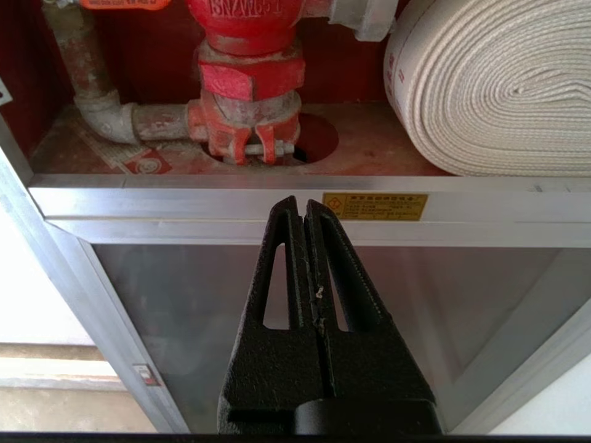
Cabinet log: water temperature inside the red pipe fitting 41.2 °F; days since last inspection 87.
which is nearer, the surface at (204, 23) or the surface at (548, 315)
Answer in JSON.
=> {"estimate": "surface at (204, 23)"}
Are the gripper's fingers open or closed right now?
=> Closed
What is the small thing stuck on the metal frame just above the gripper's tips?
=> It is a yellow label with dark printing on it.
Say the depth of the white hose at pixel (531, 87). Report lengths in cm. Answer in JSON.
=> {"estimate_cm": 33.0}
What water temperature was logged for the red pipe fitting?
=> 41.2 °F
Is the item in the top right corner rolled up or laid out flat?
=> Rolled up
